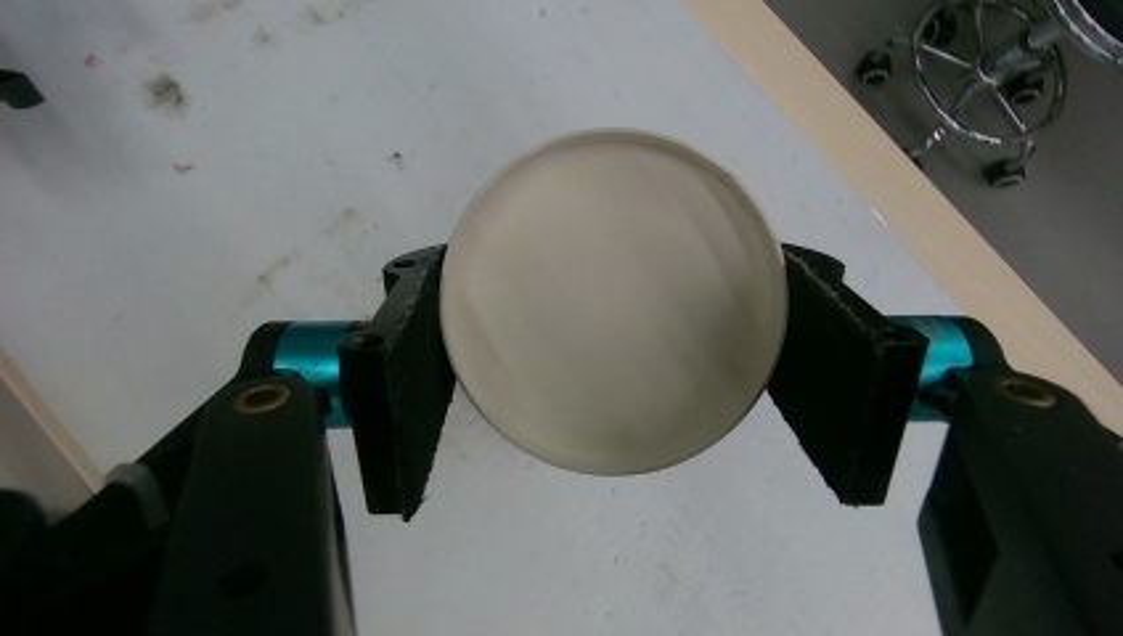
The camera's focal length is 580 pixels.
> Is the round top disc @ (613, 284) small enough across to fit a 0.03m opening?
Nope.
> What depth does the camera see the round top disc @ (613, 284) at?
10.0cm.
